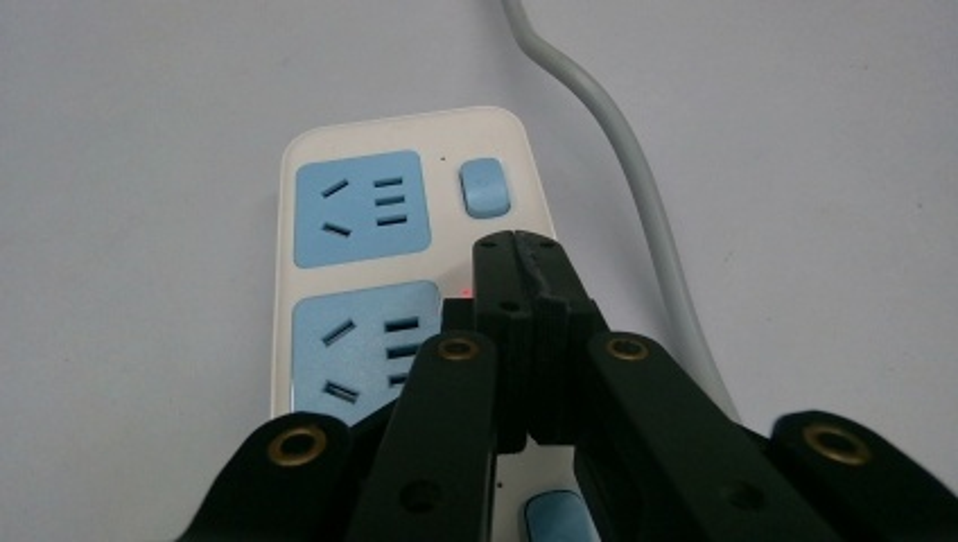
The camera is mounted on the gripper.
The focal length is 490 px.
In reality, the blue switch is 1 centimeter wide.
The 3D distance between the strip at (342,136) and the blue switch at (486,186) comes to 5 centimeters.
